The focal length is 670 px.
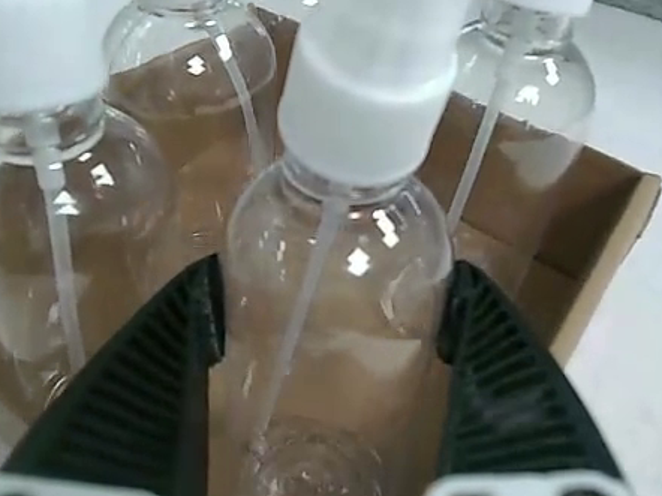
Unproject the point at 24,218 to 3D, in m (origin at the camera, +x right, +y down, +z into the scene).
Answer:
(-0.050, -0.005, 0.111)

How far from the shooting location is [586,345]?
0.219m

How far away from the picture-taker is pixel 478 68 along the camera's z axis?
0.146m

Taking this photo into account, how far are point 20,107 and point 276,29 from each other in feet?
0.262

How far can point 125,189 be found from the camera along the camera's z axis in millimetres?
118

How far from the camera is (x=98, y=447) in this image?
0.283 feet

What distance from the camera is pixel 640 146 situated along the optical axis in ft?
0.960

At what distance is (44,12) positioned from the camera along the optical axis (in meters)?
0.095

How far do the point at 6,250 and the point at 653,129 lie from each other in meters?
0.278

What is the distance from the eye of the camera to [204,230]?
9.41 inches

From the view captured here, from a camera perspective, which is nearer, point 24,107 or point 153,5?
point 24,107

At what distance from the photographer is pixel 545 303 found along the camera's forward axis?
21.8 centimetres

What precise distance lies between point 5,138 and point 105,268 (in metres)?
0.029

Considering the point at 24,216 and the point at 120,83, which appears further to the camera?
the point at 120,83

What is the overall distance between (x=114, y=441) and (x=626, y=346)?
0.180m

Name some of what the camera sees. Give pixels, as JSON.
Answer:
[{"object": "cardboard box", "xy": [602, 236]}, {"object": "held spray bottle", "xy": [340, 185]}]

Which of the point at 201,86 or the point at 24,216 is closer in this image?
the point at 24,216

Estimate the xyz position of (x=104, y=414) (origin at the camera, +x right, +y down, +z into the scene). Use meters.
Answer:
(-0.030, 0.022, 0.092)
